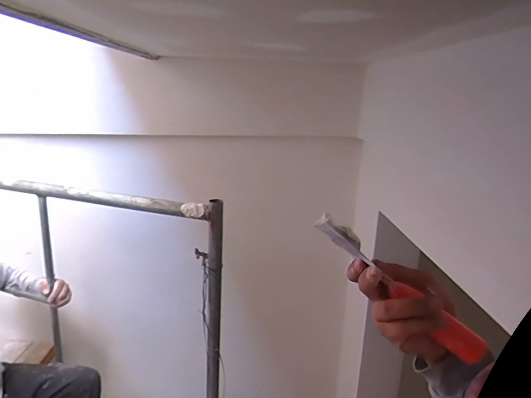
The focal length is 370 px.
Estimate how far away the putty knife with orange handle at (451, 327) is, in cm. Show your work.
Edge pixels: (315, 222), (482, 359)
True size ≈ 23.4 cm
Apparent size = sqrt((482 - 315)^2 + (359 - 222)^2) = 216 px
Distance = focal length * true size / apparent size = 370 * 23.4 / 216 = 40.1 cm
